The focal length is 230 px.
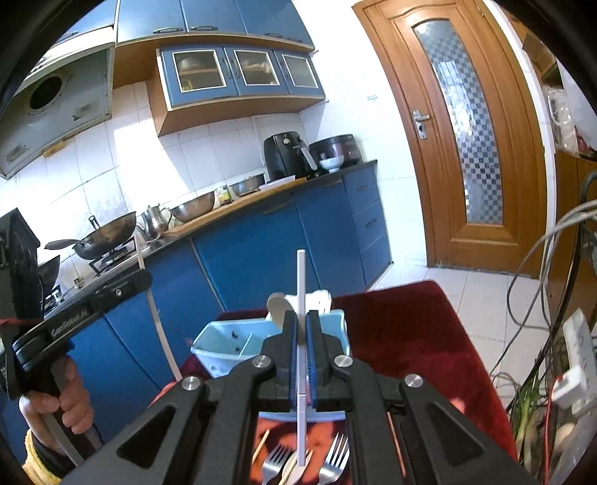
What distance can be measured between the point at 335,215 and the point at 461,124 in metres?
0.944

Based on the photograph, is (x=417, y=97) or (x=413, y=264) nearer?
(x=417, y=97)

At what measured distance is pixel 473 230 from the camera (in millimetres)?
1117

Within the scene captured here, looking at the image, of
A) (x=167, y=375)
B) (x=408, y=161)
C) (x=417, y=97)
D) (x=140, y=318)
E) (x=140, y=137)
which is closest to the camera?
(x=140, y=318)

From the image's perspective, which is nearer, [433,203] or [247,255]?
[247,255]

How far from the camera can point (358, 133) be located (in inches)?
53.80

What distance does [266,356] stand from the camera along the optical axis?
8.0 centimetres

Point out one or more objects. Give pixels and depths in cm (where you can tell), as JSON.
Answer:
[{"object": "pale spoon", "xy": [280, 308]}, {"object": "blue holder", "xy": [239, 347], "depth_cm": 30.9}, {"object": "red-covered tabletop", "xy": [407, 328], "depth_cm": 35.9}, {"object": "white chopstick", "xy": [301, 284]}]

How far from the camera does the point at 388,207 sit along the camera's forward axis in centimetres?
150.2

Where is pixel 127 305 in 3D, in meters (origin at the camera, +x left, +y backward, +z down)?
(0.530, -0.550, 0.142)

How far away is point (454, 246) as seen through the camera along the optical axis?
1.253 metres

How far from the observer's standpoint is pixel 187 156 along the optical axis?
1085 millimetres

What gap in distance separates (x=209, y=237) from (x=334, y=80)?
1.406m

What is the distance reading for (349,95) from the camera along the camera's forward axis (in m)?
1.249

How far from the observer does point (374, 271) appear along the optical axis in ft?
4.928

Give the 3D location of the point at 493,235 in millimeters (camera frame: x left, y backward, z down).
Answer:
(-1188, -1023, -144)

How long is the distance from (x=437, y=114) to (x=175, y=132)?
1497 millimetres

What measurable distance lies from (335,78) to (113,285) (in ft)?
5.686
